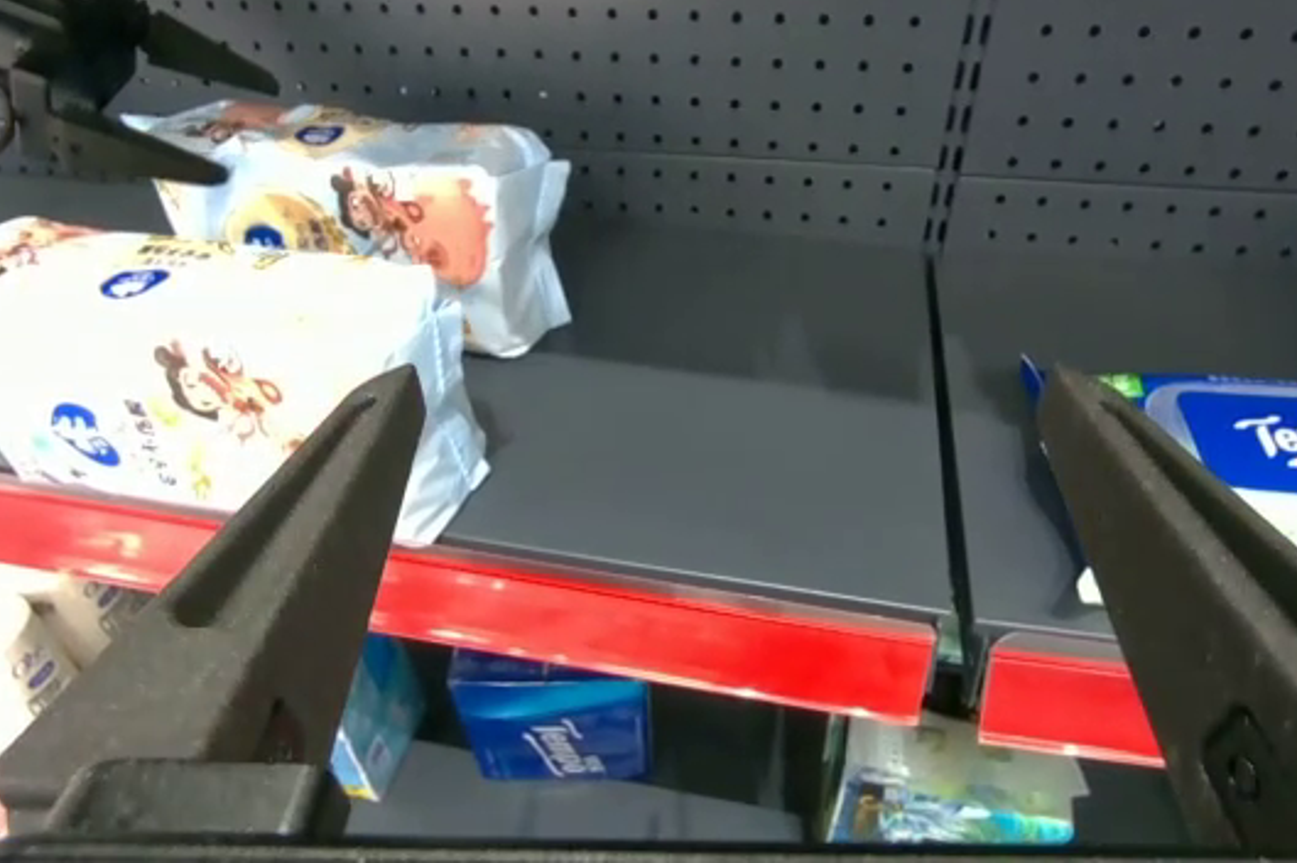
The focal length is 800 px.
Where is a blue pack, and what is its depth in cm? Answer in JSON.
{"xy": [555, 719], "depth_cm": 58.1}
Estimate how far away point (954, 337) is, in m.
0.448
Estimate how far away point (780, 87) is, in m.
0.473
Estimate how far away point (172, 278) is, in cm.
30.0
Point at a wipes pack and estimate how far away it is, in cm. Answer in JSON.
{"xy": [435, 197], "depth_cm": 37.9}
